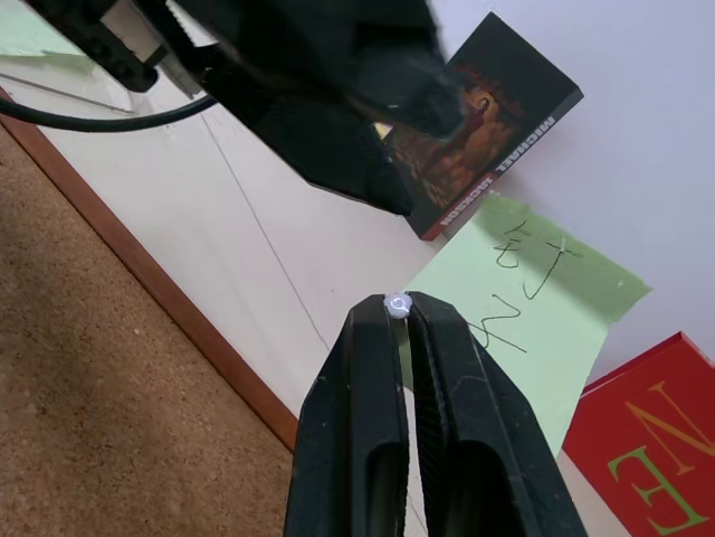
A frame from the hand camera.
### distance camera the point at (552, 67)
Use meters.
0.551m

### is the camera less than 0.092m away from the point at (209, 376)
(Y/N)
N

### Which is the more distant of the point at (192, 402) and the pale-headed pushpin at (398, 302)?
the point at (192, 402)

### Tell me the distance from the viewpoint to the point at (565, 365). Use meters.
0.124m

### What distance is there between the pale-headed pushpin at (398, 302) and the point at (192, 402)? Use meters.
0.154m

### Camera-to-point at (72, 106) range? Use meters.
0.334m

